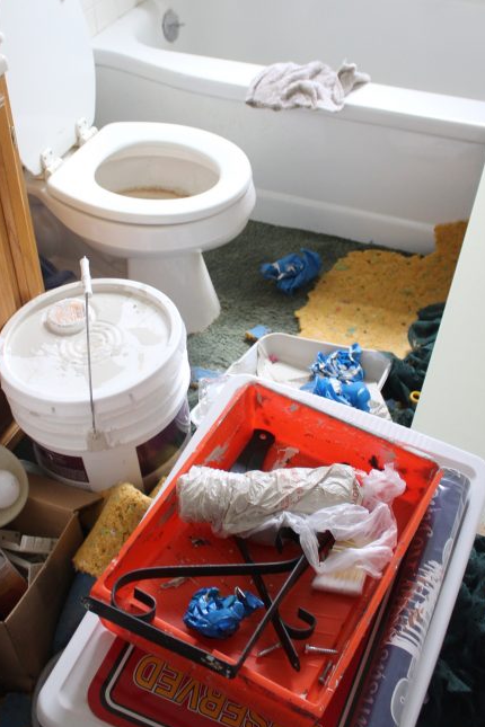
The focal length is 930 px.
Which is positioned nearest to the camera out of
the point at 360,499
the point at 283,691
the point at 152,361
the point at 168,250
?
the point at 283,691

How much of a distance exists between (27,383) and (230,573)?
538mm

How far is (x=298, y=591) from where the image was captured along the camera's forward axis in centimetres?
126

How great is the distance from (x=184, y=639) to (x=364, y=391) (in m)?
0.82

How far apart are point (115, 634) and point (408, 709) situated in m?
0.38

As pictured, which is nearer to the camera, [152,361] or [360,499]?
[360,499]

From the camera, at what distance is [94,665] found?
123 cm

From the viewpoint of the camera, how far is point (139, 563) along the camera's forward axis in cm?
128

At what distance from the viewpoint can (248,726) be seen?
117 centimetres

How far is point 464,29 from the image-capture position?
9.09 ft

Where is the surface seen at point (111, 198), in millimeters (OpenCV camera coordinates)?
(-288, -361, 1999)

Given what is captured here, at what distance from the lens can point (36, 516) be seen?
160 cm

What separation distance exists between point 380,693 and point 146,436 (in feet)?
2.05

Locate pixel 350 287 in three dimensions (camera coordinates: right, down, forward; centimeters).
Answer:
(28, -19, 238)

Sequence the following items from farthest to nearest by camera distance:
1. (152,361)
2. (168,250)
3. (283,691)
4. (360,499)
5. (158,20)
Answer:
1. (158,20)
2. (168,250)
3. (152,361)
4. (360,499)
5. (283,691)

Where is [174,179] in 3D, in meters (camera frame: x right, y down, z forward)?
(-0.17, -0.46, 2.27)

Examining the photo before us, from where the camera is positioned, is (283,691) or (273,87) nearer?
(283,691)

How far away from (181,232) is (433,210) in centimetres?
78

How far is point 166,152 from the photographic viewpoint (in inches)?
87.0

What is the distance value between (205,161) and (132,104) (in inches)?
20.7

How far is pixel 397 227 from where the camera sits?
97.6 inches

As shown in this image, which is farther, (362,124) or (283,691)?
(362,124)

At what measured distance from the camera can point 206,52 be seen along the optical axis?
299cm
